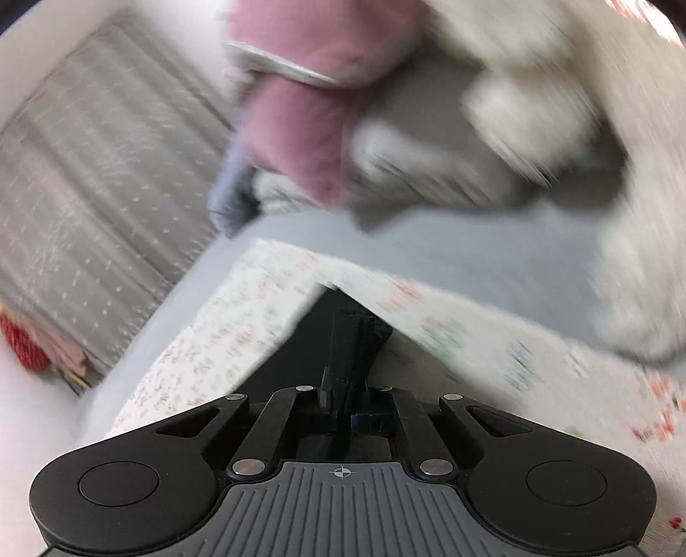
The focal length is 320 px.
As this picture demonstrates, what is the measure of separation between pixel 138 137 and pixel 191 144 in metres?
0.428

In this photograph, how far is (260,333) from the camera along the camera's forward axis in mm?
348

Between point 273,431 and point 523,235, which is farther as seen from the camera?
point 523,235

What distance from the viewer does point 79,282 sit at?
1.751 metres

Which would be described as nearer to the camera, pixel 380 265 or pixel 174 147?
pixel 380 265

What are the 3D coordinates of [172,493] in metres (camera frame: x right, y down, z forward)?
(-0.032, 0.036, 0.044)

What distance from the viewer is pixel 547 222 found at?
0.165 metres

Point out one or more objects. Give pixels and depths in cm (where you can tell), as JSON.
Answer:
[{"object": "black pants", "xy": [355, 338]}, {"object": "floral sheet", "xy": [240, 325], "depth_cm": 41.0}]

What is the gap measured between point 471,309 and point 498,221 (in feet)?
0.244

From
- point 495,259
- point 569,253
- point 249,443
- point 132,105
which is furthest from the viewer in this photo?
point 132,105

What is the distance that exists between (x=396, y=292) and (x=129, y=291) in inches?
93.46

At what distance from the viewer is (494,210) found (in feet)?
0.683

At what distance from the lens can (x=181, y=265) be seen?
2102 mm

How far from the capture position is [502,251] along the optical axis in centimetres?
17.9

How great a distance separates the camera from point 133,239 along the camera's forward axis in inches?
74.51

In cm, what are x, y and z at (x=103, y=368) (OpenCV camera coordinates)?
(-192.2, 58.1, 194.2)

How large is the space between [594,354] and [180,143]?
2451 mm

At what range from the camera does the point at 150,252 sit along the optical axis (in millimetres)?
1973
